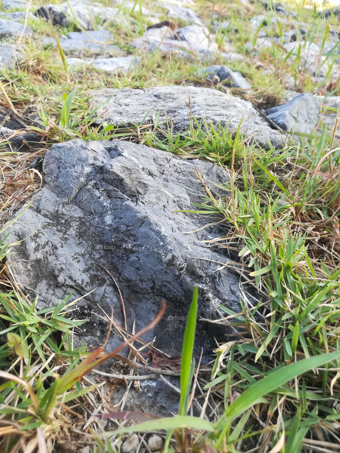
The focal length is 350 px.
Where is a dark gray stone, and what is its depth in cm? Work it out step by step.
Position in the image: (124, 239)
Endpoints: (44, 188), (236, 310)
Apparent span = √((236 - 44)² + (310 - 188)²) = 227 px
True span ≈ 27.9 cm
Distance from the camera = focal length × true span / apparent span = 350 × 27.9 / 227 = 43.0 cm
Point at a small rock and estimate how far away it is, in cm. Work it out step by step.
Position in the image: (180, 109)
Endpoints: (93, 97), (281, 135)
Apparent span = √((281 - 93)² + (135 - 97)²) = 192 px
True span ≈ 35.6 cm
Distance from the camera = focal length × true span / apparent span = 350 × 35.6 / 192 = 64.9 cm
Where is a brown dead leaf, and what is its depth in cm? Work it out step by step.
Position in the image: (165, 360)
Endpoints: (149, 354), (180, 366)
Apparent span = √((180 - 149)² + (366 - 354)²) = 33 px
True span ≈ 3.5 cm
Distance from the camera = focal length × true span / apparent span = 350 × 3.5 / 33 = 37.1 cm
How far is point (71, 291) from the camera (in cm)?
40.6
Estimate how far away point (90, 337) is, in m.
0.39
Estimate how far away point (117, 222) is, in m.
0.44
